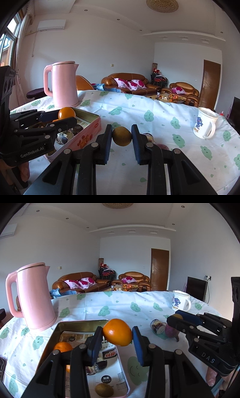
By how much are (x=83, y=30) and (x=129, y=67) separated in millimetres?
2193

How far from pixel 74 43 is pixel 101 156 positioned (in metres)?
2.754

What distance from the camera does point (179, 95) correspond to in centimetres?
265.6

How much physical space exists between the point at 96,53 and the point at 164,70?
317.7cm

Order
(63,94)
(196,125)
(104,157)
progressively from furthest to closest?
1. (63,94)
2. (196,125)
3. (104,157)

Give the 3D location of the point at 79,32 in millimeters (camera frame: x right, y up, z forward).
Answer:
(-1165, 2006, 1825)

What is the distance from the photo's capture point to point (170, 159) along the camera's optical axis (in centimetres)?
5.8

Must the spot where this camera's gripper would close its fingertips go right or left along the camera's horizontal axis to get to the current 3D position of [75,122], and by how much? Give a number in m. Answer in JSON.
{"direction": "left", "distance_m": 0.078}

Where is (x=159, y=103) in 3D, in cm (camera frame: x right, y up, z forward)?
(17.8, -0.2, 40.6)

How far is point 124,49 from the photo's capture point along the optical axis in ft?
9.730

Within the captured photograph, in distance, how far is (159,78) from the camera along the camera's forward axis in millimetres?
3694

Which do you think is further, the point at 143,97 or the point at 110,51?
the point at 110,51

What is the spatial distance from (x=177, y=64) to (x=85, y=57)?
12.260 feet

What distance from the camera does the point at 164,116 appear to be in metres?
0.365

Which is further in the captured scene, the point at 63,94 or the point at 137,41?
the point at 137,41

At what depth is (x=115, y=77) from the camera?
2.769 meters

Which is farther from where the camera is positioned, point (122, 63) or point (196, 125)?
point (122, 63)

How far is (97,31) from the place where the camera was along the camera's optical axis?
6.958 ft

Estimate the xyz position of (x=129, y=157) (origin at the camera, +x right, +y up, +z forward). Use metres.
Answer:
(0.019, -0.125, 0.185)

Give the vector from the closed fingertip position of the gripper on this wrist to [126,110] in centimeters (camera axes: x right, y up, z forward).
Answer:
(2.2, 0.4, 28.1)

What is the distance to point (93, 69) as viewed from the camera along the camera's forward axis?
8.188ft

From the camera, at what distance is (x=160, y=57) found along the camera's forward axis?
389.4cm

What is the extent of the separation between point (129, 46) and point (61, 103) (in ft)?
11.626

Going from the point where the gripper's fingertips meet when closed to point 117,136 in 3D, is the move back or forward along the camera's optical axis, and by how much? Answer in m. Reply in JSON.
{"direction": "back", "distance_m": 0.023}

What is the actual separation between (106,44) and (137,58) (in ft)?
5.010

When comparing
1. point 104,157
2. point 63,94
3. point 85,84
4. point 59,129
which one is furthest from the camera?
point 85,84

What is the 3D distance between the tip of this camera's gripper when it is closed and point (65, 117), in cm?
9.7
